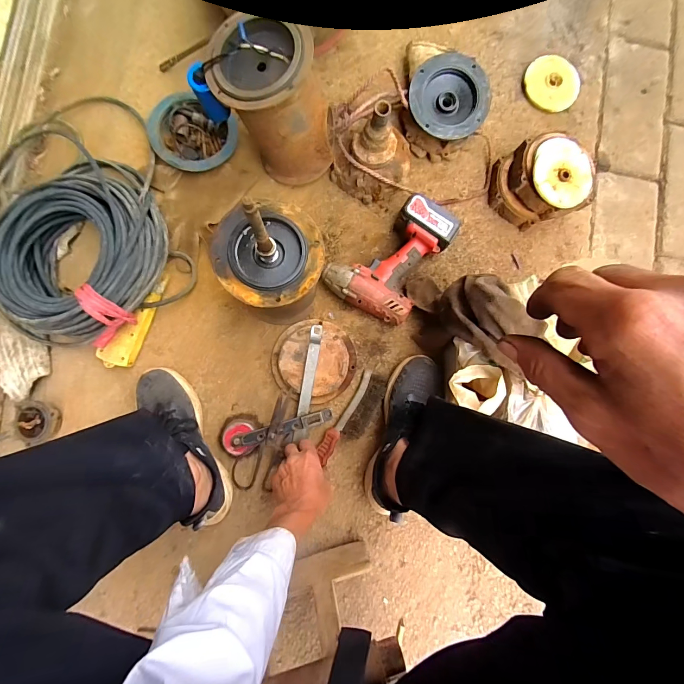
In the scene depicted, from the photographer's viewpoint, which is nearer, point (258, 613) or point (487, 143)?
point (258, 613)

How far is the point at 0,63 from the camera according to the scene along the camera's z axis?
722 mm

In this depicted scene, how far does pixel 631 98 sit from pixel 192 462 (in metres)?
1.147

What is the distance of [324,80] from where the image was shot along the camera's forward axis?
0.705m

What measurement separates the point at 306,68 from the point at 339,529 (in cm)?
72.8

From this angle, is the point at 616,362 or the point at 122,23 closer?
the point at 616,362

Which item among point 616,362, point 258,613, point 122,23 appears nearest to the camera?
point 616,362

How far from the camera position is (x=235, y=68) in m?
0.503

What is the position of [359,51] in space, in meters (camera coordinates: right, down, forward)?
(0.035, -0.598, 0.722)

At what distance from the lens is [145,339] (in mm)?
644

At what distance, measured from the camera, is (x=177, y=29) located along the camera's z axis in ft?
2.214

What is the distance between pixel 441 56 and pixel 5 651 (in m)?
0.915

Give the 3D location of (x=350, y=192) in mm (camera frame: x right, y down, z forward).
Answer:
(16, -289, 678)

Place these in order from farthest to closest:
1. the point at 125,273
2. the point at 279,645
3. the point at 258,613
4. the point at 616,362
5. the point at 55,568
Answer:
the point at 279,645 > the point at 125,273 > the point at 258,613 > the point at 55,568 > the point at 616,362

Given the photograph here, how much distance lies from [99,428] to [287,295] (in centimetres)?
28.2

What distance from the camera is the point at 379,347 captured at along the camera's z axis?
2.202ft

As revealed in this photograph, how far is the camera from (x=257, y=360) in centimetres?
65.2

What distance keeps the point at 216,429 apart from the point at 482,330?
48.7 cm

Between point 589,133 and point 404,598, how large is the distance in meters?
1.012

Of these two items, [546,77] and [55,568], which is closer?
[55,568]

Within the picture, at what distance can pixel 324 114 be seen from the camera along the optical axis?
573 millimetres

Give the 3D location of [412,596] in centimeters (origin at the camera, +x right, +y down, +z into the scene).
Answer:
(13.0, 46.5, 64.3)

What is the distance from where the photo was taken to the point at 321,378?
0.630 meters
